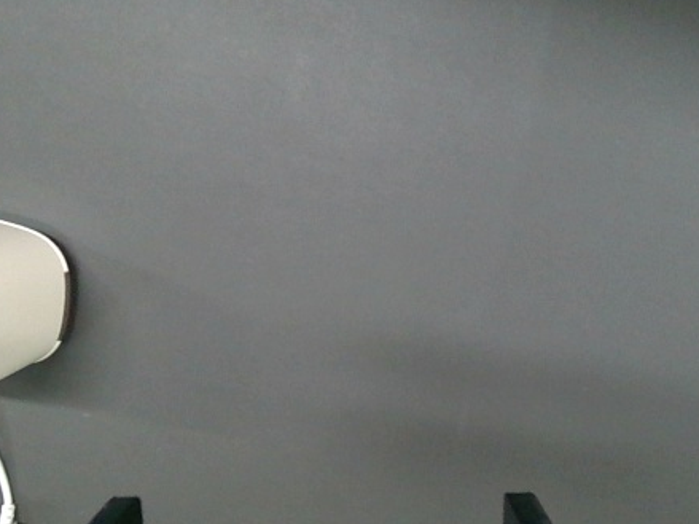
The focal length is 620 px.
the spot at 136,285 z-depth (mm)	610
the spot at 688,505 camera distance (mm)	601
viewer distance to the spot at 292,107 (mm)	575
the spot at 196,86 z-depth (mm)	578
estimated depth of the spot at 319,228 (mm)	589
